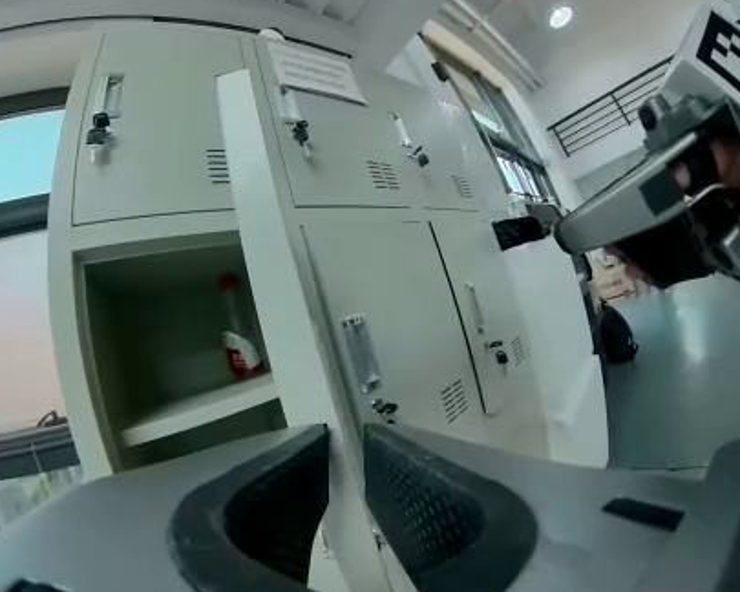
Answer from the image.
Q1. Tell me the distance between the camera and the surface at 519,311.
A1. The surface at 519,311 lies at roughly 29.3 inches from the camera.

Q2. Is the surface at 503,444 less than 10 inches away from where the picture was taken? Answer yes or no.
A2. No

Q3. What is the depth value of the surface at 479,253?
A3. The surface at 479,253 is at a depth of 26.8 inches.

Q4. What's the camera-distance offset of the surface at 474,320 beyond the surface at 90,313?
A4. Behind the surface at 90,313, at a greater camera distance, sits the surface at 474,320, by 13.8 inches.

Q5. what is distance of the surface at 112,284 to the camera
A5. The estimated depth of the surface at 112,284 from the camera is 13.1 inches.

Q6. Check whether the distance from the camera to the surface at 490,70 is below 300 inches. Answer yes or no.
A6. Yes

